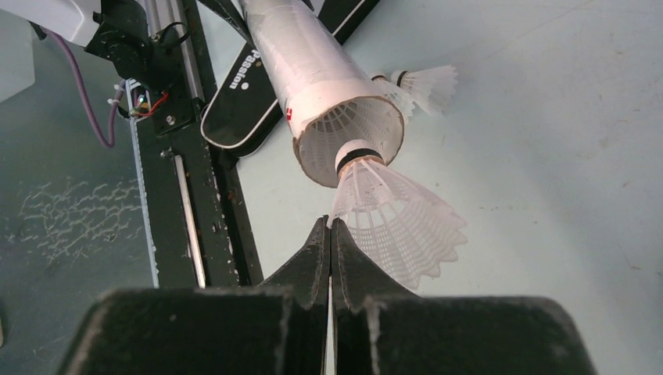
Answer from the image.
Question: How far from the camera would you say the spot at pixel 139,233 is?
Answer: roughly 49.8 cm

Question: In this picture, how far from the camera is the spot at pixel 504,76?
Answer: roughly 42.5 cm

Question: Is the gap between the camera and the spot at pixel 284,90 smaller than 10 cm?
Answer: no

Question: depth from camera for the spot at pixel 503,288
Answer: roughly 36.6 cm

